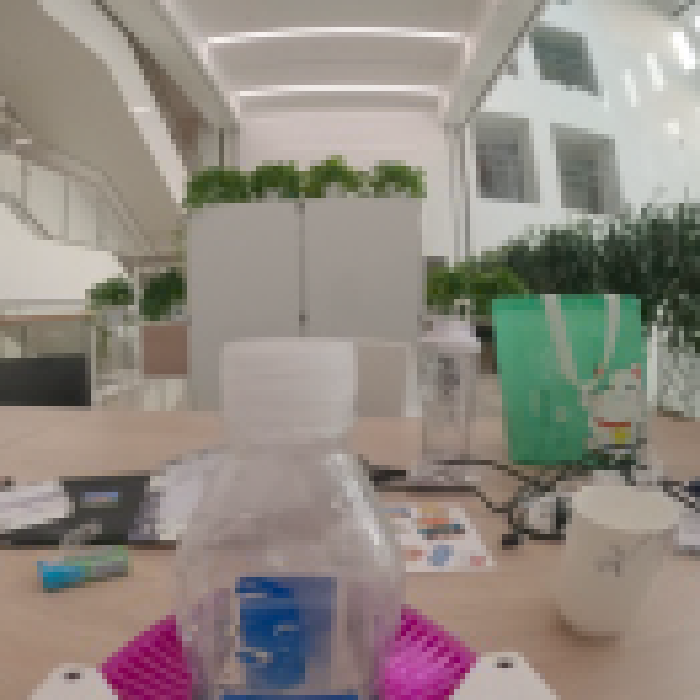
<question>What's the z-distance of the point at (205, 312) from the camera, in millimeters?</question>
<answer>~3021 mm</answer>
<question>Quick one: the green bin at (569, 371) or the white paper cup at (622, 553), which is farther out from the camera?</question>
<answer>the green bin</answer>
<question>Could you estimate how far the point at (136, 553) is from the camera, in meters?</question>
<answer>~0.374 m</answer>
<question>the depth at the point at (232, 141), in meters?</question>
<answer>~8.253 m</answer>
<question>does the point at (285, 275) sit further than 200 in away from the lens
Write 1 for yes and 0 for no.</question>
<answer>0</answer>
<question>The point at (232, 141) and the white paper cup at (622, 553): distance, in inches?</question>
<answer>~368.4 in</answer>
